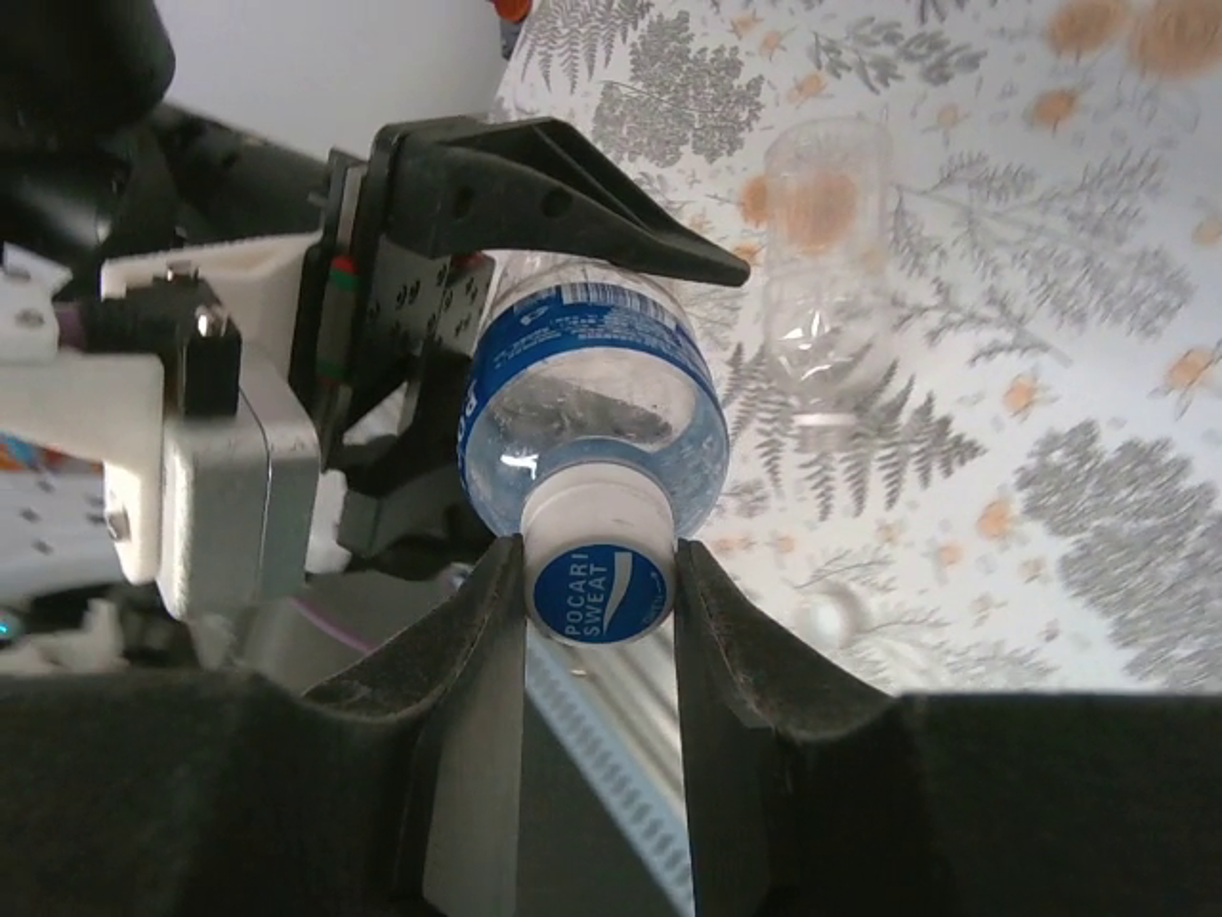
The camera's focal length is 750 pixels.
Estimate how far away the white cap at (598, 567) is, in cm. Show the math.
True size: about 3.4 cm
Edges: (598, 463), (598, 642)
Size in pixels = 642 - 463 = 179 px
Distance from the camera = focal length * true size / size in pixels = 750 * 3.4 / 179 = 14.2 cm
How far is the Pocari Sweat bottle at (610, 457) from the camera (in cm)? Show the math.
True size: about 6.1 cm
Edges: (461, 426), (723, 481)
Size in pixels = sqrt((723 - 461)^2 + (481 - 426)^2) = 268 px
Distance from the camera = focal length * true size / size in pixels = 750 * 6.1 / 268 = 17.1 cm
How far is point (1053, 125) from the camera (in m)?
0.342
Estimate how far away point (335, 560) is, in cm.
44.9
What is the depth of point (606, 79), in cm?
55.8
